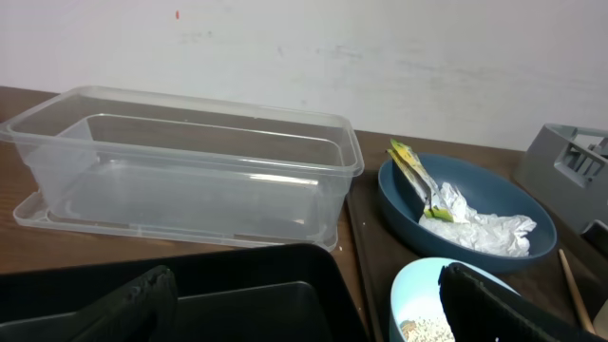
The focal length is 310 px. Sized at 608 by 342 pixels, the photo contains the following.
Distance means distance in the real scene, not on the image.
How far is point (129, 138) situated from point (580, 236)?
2.015ft

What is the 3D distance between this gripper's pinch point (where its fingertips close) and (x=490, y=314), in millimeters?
50

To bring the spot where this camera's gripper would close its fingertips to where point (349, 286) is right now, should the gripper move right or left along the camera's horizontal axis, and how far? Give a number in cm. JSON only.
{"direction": "right", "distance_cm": 4.1}

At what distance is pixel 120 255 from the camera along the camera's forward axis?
28.6cm

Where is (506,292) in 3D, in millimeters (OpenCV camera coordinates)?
(46, 28, 70)

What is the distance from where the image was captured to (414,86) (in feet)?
1.883

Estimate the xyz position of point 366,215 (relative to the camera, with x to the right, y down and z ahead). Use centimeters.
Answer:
(7.5, 5.4, 38.7)

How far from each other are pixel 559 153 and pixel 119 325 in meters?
0.576

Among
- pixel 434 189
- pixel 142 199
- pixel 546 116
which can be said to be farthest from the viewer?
pixel 546 116

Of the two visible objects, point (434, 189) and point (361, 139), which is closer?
point (434, 189)

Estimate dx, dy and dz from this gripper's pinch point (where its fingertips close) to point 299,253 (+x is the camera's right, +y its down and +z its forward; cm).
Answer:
(-0.5, 3.9, 18.0)

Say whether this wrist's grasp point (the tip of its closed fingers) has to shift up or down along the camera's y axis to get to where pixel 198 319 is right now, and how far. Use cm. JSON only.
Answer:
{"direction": "down", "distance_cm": 8.3}

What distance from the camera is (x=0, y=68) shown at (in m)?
0.540

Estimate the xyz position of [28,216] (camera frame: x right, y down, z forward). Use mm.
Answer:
(-279, 45, 306)

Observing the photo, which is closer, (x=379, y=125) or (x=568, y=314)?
(x=568, y=314)

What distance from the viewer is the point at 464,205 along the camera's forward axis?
0.386 metres

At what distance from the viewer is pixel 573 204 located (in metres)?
0.425

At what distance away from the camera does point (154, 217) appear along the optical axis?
0.309 metres

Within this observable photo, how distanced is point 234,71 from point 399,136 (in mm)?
342

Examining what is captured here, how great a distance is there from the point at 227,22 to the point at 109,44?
0.208 metres

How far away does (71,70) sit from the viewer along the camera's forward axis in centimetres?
54.5

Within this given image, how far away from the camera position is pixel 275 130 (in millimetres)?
387

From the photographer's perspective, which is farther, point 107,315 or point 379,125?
point 379,125

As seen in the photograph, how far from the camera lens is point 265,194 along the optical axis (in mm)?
297

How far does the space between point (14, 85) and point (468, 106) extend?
84.7 centimetres

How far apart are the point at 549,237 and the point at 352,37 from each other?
0.404 meters

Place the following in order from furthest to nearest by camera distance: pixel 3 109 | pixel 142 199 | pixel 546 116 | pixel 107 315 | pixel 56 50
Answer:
pixel 546 116, pixel 56 50, pixel 3 109, pixel 142 199, pixel 107 315
